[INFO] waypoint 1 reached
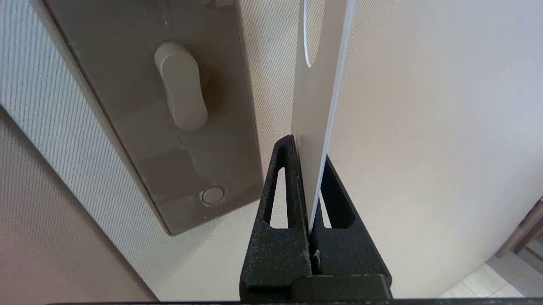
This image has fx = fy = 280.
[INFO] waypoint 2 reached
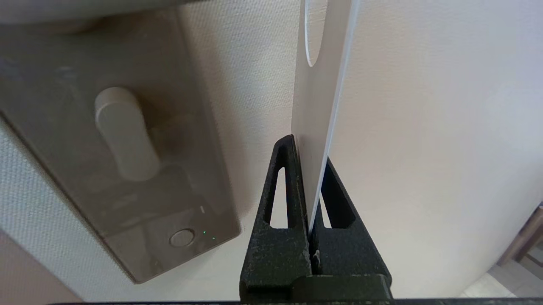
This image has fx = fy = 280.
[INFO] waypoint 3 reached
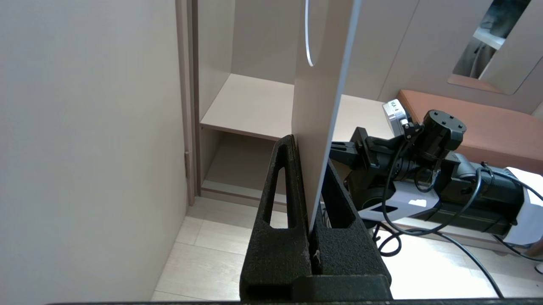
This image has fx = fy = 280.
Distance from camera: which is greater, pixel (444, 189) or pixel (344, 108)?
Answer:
That's pixel (344, 108).
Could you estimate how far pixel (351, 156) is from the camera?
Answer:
The camera is 36.9 centimeters from pixel (351, 156).
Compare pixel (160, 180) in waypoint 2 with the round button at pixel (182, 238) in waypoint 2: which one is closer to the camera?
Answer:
The nearer one is pixel (160, 180) in waypoint 2.
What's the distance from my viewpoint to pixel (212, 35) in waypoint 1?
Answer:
About 12.4 centimeters from the camera.
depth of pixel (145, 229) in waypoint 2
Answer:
Approximately 14.5 centimeters.
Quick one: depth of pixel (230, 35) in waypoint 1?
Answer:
Estimated at 12.7 centimeters.
